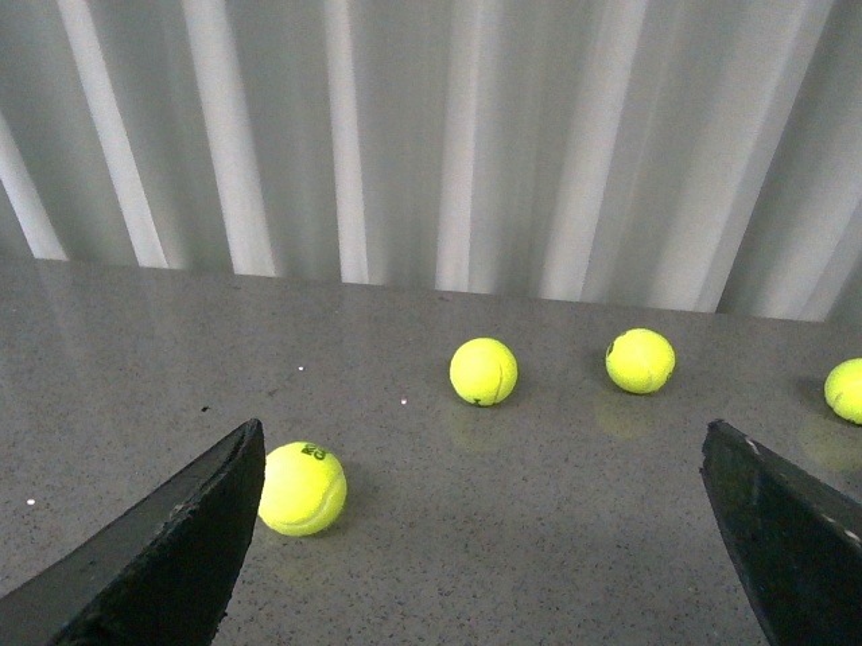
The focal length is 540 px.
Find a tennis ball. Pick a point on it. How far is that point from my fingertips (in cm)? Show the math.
Where the fingertips would meet: at (477, 444), depth ≈ 10.2 cm
Tennis ball: at (303, 494), depth ≈ 37.5 cm
Ahead = object depth − fingertip depth = 37.5 − 10.2 = 27.3 cm
Right of the fingertips ≈ -9.7 cm
Down from the fingertips ≈ 9.3 cm
Distance = √(ahead² + right² + down²) = √(27.3² + (-9.7)² + 9.3²) = 30.4 cm
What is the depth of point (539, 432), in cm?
51.6
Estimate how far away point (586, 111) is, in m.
0.625
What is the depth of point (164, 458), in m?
0.460
